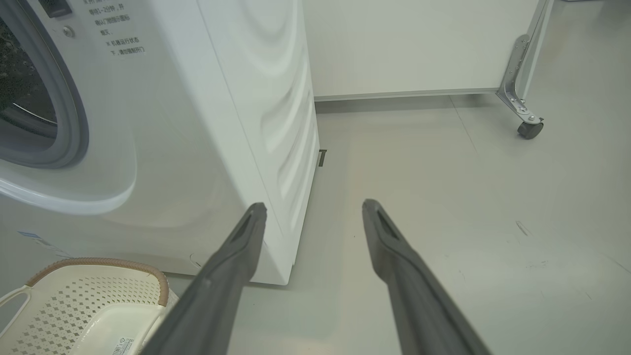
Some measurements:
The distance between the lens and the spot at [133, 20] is 15.6 centimetres.
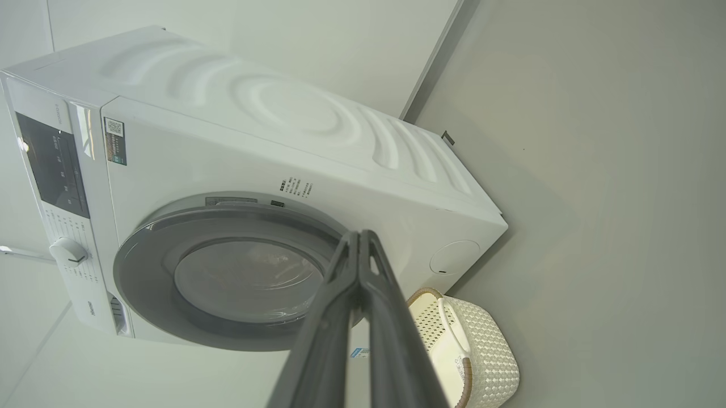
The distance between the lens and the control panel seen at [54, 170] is 37.1 centimetres.
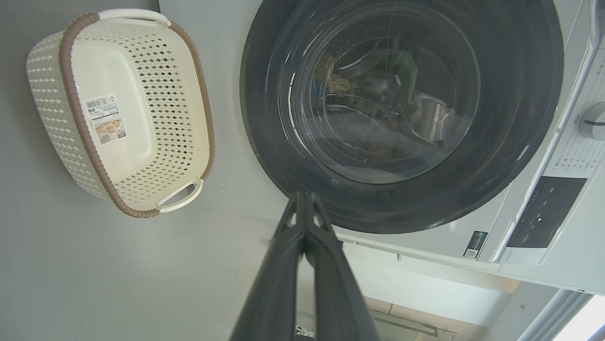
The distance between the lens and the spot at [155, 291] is 61.0 centimetres.
